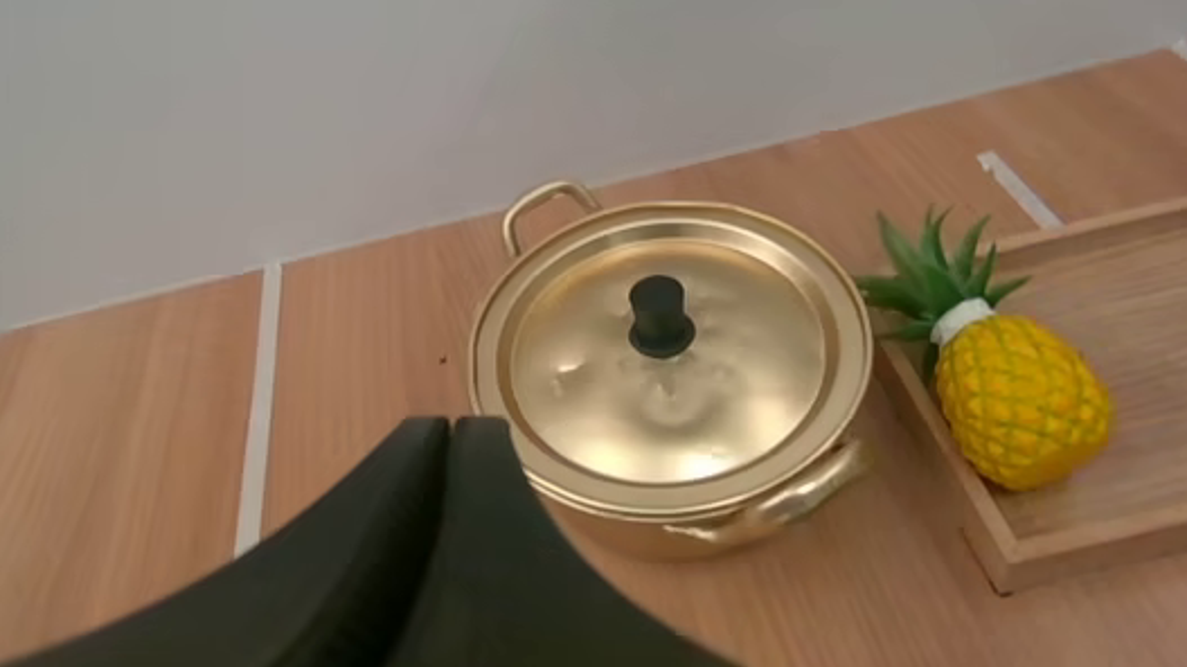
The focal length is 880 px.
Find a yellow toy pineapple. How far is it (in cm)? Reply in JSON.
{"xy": [1023, 402], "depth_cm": 33.3}
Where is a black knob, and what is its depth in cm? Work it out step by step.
Position in the image: (663, 330)
Endpoints: (662, 276), (662, 357)
Size in pixels = 357 − 276 = 81 px
Physical size ≈ 3.3 cm
Distance = focal length × physical size / size in pixels = 880 × 3.3 / 81 = 35.9 cm
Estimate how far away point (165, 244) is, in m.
0.552
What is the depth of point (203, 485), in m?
0.453
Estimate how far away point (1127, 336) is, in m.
0.408
